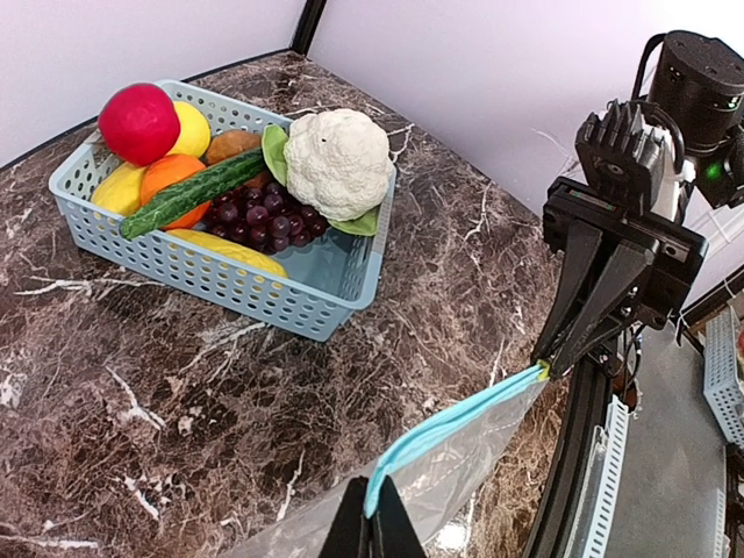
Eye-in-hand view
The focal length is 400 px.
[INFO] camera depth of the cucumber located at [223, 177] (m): 0.328
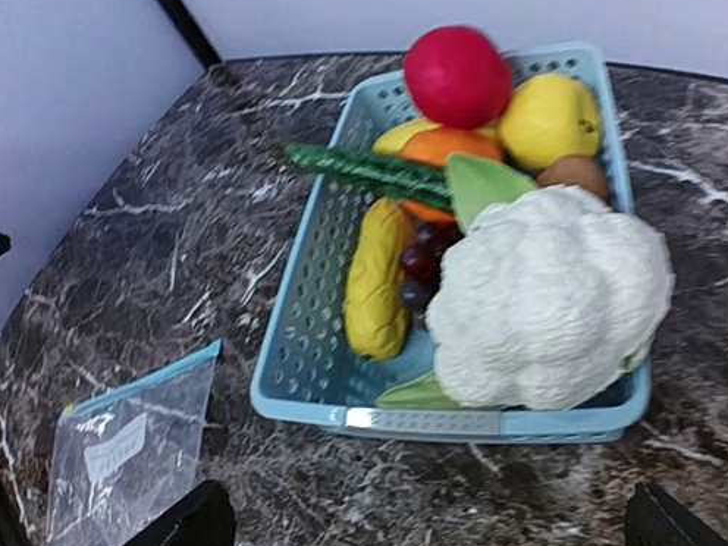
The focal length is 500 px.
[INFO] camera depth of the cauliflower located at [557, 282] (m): 0.189
